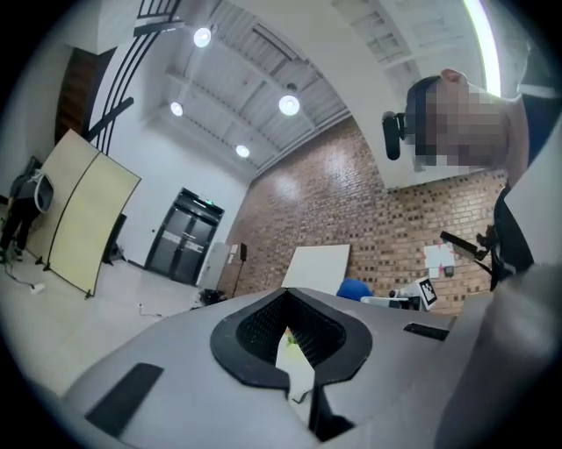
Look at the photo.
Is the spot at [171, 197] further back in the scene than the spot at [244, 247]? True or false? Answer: True
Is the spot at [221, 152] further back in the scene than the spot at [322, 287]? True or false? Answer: True
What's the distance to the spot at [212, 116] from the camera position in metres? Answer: Approximately 4.23 m
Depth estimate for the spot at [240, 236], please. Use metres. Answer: Approximately 4.30 m
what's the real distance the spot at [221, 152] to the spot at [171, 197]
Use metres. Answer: Approximately 3.02 m
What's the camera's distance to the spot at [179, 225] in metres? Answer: Approximately 4.23 m
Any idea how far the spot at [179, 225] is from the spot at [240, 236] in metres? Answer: Approximately 2.47 m
